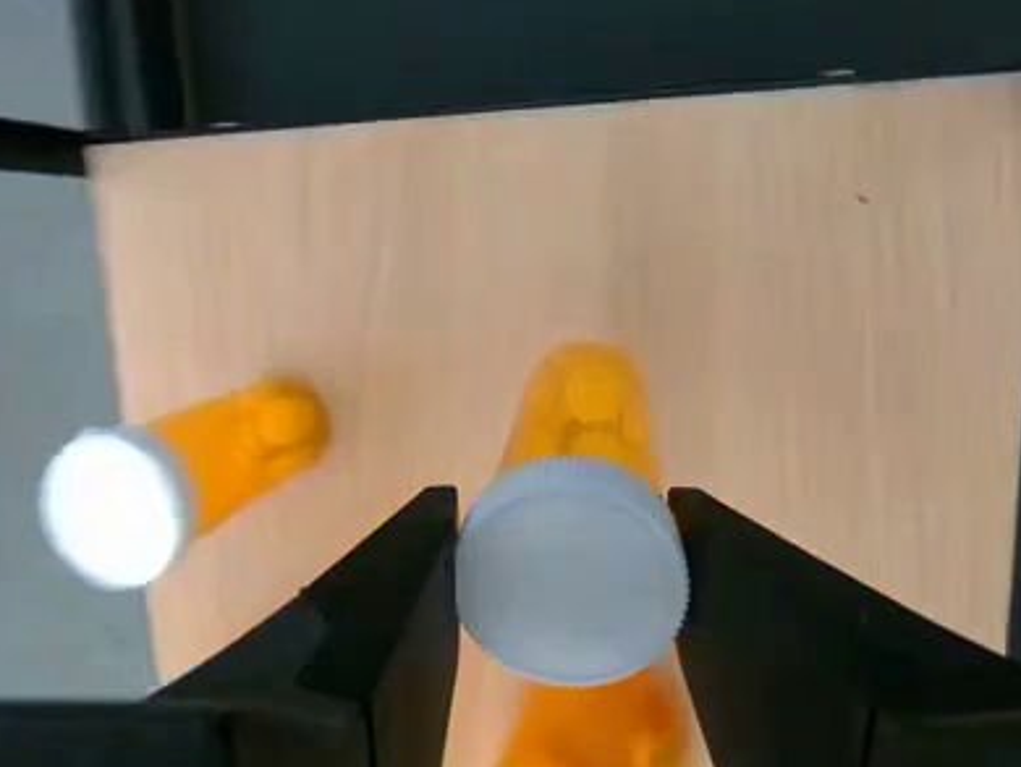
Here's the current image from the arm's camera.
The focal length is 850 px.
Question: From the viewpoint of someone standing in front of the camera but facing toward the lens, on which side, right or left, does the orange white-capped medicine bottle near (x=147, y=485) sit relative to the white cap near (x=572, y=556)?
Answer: Right.

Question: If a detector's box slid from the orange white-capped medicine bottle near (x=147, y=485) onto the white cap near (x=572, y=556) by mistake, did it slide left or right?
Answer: Right.

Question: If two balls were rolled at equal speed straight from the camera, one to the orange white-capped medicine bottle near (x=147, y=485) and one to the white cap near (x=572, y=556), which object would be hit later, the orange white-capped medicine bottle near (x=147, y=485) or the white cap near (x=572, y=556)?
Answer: The orange white-capped medicine bottle.

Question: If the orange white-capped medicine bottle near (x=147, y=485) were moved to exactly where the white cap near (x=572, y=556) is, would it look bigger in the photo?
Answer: Yes.

